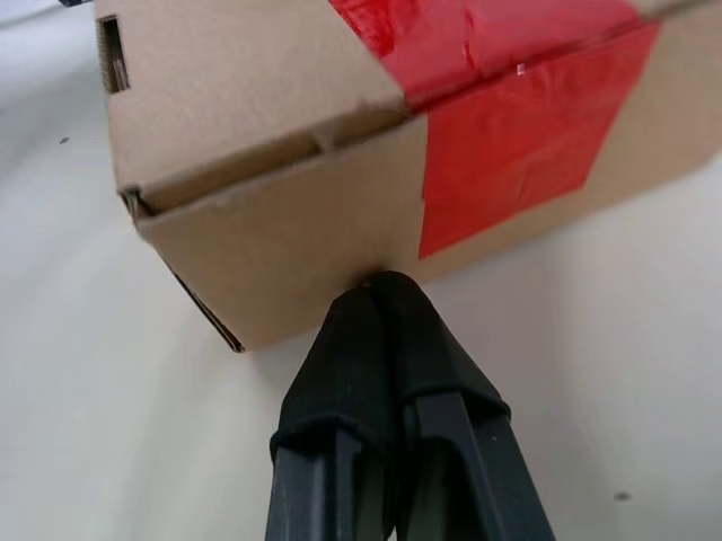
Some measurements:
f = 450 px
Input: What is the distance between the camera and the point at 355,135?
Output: Close to 65 mm.
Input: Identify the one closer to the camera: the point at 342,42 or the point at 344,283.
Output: The point at 342,42, it seems.
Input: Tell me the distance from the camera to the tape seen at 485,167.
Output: About 81 mm.
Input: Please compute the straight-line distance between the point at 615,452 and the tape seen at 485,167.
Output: 68 mm
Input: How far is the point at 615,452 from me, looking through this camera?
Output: Maybe 94 mm.
